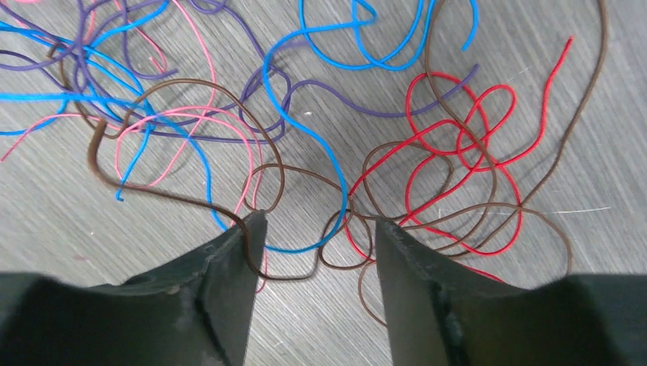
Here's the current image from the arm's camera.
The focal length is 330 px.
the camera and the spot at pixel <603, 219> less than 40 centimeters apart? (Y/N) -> Y
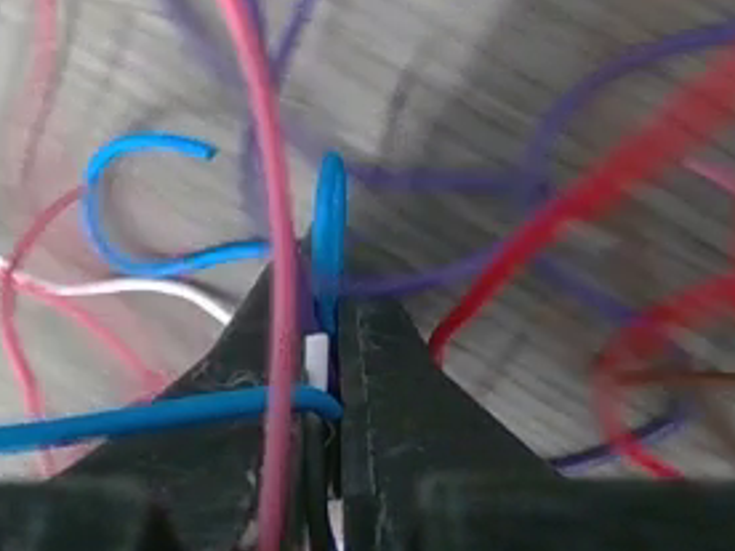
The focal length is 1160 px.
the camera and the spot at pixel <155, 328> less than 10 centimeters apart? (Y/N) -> N
